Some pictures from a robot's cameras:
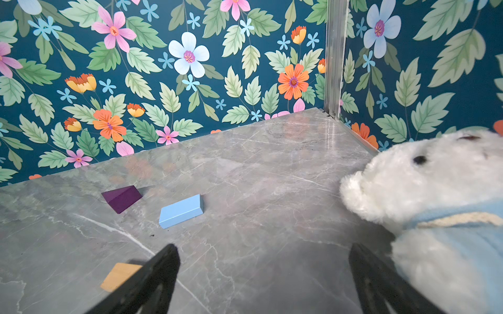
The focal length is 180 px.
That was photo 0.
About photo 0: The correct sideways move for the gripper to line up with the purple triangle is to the left.
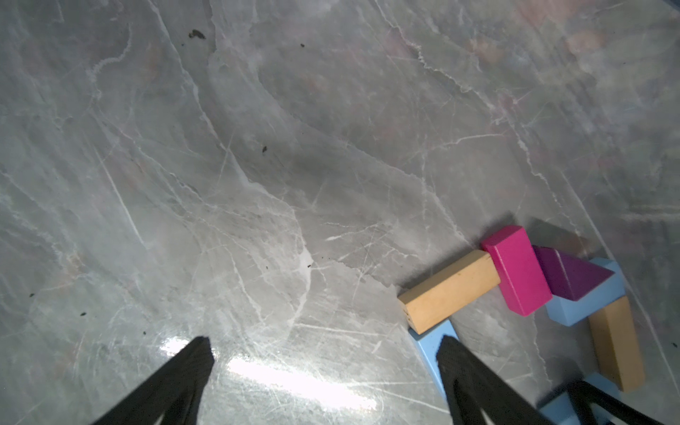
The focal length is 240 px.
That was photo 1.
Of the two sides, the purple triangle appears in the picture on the right.
